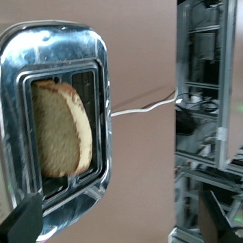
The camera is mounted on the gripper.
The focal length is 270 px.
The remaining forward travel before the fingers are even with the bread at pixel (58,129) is 11.4 cm.
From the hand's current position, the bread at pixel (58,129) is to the left.
